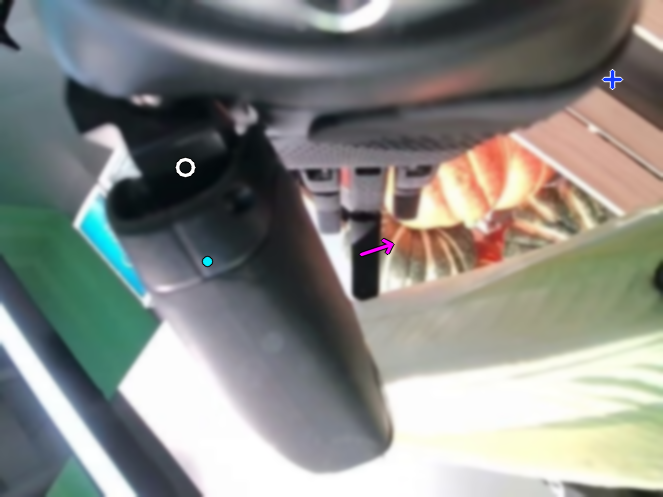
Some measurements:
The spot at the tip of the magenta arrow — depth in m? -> Around 0.462 m.
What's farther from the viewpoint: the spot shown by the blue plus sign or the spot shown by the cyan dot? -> The spot shown by the blue plus sign.
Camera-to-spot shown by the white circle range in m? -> Around 0.054 m.
